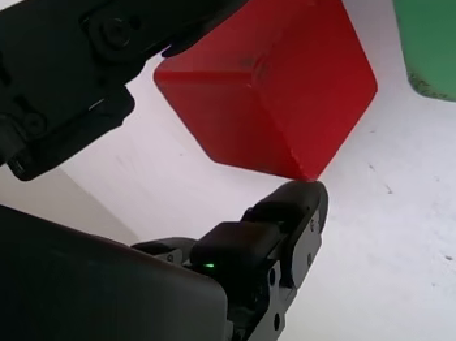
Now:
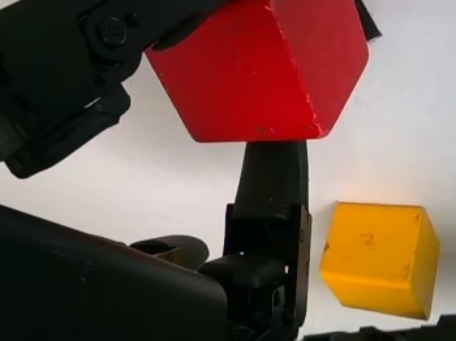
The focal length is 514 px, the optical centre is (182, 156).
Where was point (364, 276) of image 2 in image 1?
out of view
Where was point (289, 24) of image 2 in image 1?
moved
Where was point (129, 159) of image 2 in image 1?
[409, 328]
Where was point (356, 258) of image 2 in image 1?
out of view
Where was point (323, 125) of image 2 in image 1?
moved
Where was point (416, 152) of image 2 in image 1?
out of view
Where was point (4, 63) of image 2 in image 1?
on the gripper
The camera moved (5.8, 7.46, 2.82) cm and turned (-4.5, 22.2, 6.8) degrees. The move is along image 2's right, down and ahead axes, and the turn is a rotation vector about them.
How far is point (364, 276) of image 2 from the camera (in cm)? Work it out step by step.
Match in image 1: out of view, so can't triangulate
Depth ≈ 26.2 cm
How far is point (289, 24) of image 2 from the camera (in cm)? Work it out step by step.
Match in image 1: it moved, so can't triangulate
Depth ≈ 12.3 cm
